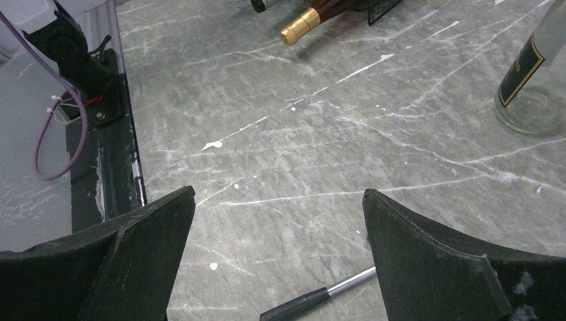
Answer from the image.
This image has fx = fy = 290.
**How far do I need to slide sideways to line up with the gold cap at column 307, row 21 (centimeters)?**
3.4 cm to the right.

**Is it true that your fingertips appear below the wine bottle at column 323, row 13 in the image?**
Yes.

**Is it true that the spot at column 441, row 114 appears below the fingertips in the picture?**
No.

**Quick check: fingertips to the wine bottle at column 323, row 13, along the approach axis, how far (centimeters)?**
37.8 cm.

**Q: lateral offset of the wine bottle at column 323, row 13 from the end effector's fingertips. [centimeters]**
5.9 cm to the right.

